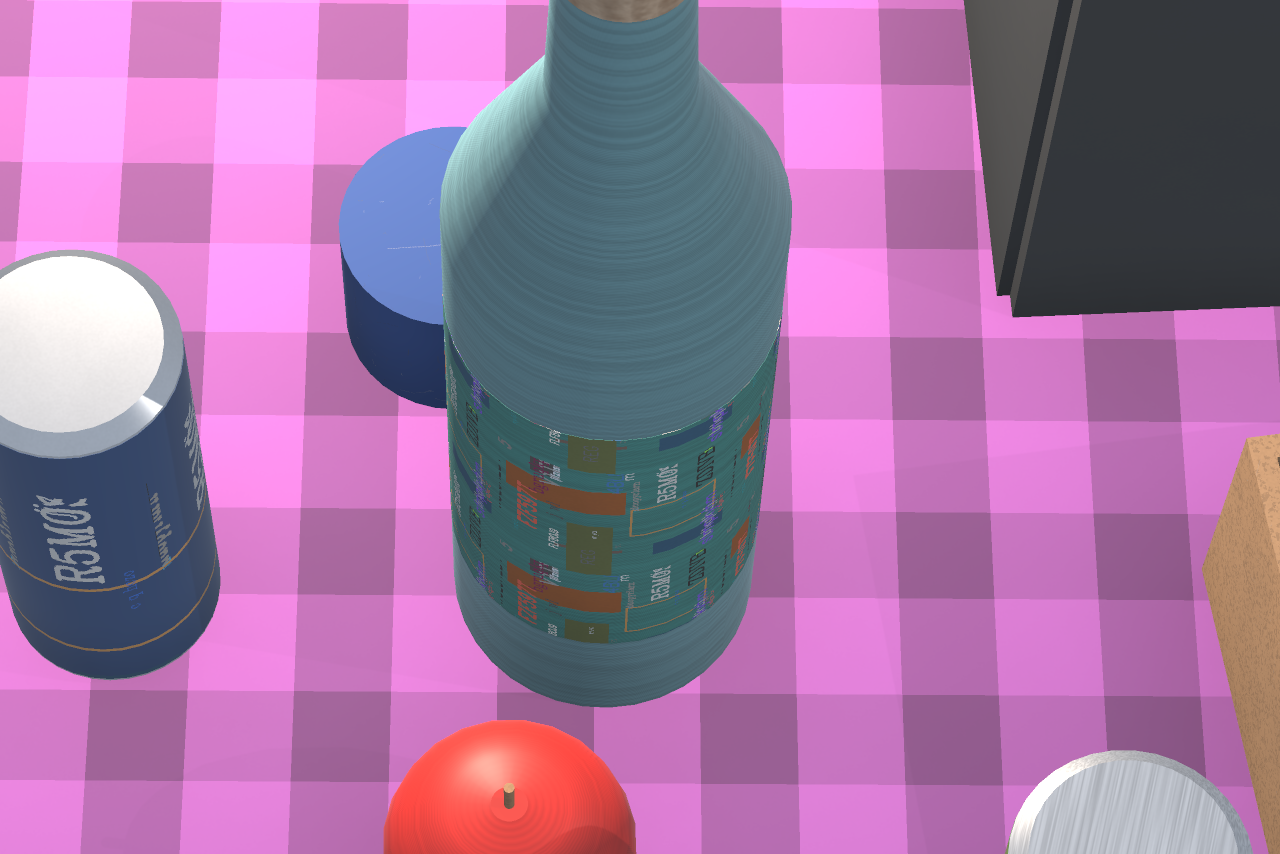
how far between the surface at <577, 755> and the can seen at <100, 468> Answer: 13.7 centimetres.
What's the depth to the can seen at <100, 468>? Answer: 93.3 centimetres.
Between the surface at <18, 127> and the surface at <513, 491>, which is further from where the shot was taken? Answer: The surface at <18, 127>.
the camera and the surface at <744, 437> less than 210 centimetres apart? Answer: Yes.
